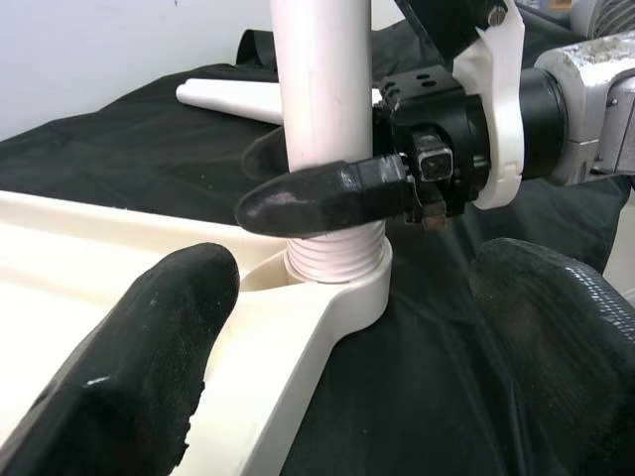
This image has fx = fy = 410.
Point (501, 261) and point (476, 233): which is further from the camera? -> point (476, 233)
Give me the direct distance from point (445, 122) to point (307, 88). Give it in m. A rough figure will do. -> 0.05
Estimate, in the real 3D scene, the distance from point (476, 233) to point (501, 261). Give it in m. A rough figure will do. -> 0.18
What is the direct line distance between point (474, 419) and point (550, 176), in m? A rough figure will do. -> 0.11
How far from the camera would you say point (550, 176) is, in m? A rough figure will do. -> 0.17
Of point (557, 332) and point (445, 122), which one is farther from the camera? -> point (445, 122)
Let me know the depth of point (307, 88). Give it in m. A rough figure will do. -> 0.15
